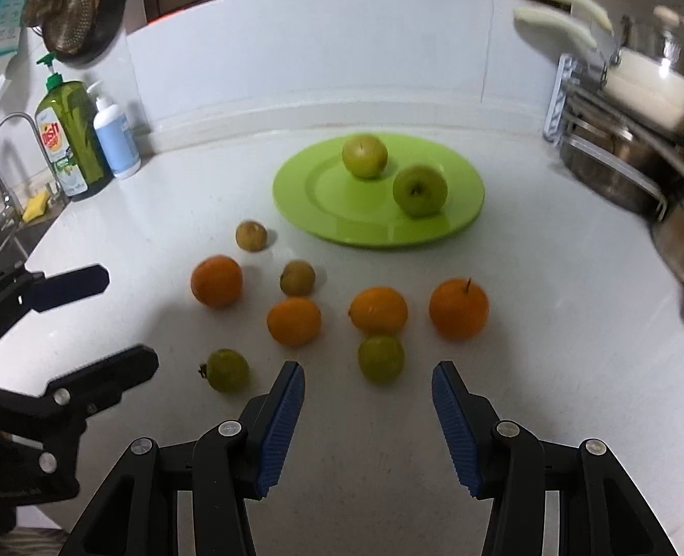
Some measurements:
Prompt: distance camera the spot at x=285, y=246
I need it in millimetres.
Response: 281 mm

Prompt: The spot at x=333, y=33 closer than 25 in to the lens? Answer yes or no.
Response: Yes

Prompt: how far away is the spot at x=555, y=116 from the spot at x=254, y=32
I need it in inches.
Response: 19.7 in

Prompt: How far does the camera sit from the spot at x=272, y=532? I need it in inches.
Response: 5.1 in

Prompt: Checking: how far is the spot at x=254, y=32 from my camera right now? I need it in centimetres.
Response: 35.9 cm

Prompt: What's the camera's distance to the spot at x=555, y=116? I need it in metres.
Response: 0.383 m

